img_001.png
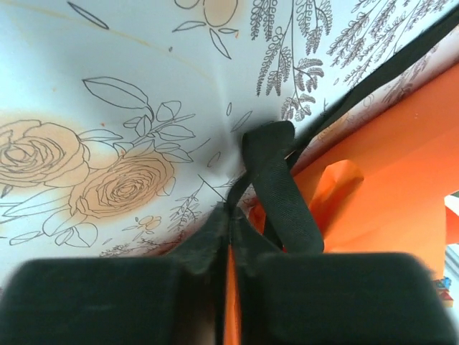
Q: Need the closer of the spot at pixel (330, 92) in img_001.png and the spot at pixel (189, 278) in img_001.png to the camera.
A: spot at pixel (189, 278) in img_001.png
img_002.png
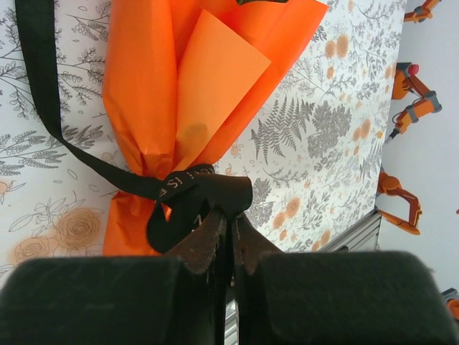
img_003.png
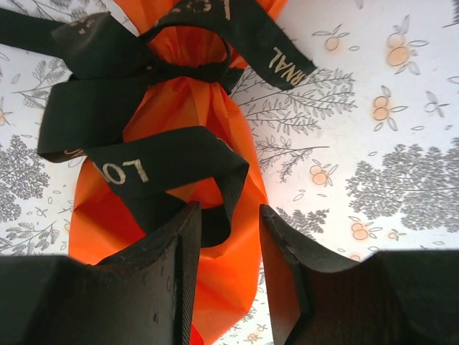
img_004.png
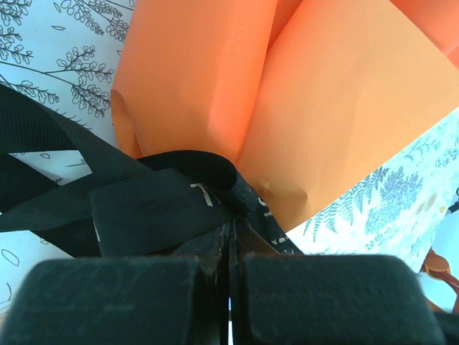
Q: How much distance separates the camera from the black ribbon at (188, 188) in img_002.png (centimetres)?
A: 18.4
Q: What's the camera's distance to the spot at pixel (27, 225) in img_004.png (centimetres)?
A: 13.7
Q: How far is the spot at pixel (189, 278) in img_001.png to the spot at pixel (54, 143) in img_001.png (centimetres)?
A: 6.3
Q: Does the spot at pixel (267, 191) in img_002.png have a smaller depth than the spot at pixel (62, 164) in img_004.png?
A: no
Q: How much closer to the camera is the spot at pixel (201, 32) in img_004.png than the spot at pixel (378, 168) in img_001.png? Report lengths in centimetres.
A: 7.4
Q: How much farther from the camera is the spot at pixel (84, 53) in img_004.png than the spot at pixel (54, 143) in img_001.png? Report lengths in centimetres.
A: 5.4
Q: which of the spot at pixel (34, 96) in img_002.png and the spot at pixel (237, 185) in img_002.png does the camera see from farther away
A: spot at pixel (34, 96) in img_002.png
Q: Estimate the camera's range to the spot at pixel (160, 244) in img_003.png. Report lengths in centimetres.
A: 9.1
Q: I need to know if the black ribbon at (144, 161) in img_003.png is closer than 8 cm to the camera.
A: no
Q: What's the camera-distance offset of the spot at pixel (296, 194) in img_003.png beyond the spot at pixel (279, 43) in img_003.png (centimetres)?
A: 7.7
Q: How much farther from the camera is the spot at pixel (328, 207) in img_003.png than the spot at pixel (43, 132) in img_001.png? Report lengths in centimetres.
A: 14.7
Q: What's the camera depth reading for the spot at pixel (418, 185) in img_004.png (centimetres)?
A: 44.3
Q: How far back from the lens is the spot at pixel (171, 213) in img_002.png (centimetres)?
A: 20.4
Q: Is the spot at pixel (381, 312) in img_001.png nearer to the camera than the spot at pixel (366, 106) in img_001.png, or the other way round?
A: spot at pixel (381, 312) in img_001.png
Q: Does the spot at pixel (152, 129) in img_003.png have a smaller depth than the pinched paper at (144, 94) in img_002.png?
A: yes
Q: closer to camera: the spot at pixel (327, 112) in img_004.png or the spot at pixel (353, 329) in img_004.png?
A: spot at pixel (353, 329) in img_004.png
